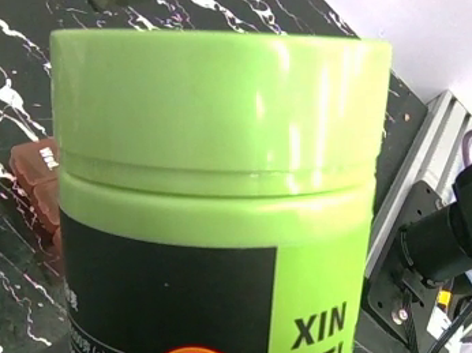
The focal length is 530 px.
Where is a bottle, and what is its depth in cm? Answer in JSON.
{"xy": [220, 151], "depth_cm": 6.4}
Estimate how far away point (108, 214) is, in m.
0.070
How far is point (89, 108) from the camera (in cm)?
6.8
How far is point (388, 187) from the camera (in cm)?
57.2
